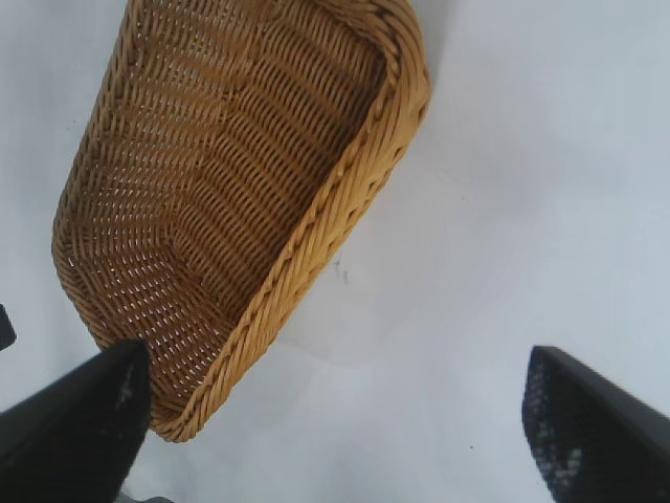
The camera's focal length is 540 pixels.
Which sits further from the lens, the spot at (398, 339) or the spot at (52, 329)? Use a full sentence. Looking at the spot at (52, 329) and the spot at (398, 339), the one further back is the spot at (52, 329).
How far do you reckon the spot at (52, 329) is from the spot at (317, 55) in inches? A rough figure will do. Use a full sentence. The distance of the spot at (52, 329) from the spot at (317, 55) is about 15 inches.
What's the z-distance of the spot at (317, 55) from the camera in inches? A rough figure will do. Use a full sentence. The spot at (317, 55) sits 13 inches from the camera.
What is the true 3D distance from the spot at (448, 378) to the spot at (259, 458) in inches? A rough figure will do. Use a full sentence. The real-world distance between the spot at (448, 378) and the spot at (259, 458) is approximately 6 inches.
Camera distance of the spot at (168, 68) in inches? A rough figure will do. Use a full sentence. The camera is separated from the spot at (168, 68) by 13 inches.
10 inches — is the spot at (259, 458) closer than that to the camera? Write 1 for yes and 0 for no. 0
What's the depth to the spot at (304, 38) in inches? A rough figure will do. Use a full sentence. The image puts the spot at (304, 38) at a depth of 13 inches.
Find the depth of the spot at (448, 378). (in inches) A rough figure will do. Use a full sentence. The spot at (448, 378) sits 12 inches from the camera.
